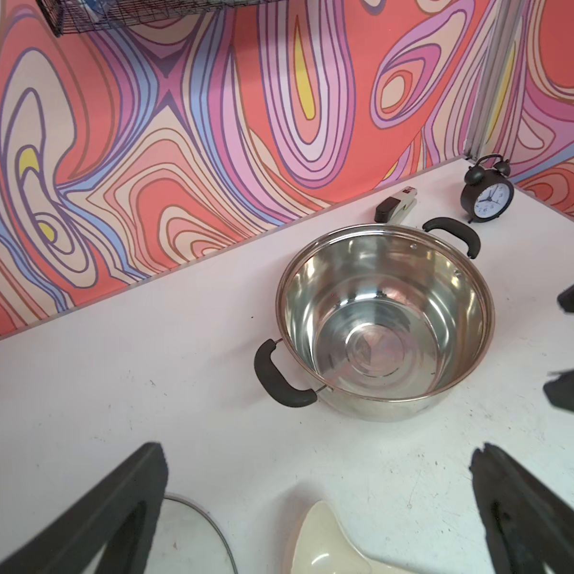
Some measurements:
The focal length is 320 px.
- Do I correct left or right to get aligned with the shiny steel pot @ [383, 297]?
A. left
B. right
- B. right
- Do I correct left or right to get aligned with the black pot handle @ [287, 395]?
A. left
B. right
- A. left
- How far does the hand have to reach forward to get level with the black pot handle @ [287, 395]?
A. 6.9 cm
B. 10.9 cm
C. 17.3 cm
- C. 17.3 cm
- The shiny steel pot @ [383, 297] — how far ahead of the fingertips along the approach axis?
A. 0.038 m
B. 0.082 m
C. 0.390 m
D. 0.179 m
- C. 0.390 m
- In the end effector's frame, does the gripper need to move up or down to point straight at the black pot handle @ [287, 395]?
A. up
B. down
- B. down
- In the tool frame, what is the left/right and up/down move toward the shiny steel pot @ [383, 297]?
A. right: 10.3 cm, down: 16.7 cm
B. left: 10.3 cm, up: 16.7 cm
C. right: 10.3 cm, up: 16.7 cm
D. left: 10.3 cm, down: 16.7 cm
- A. right: 10.3 cm, down: 16.7 cm
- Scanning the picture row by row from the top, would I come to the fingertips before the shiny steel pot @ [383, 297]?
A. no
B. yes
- A. no
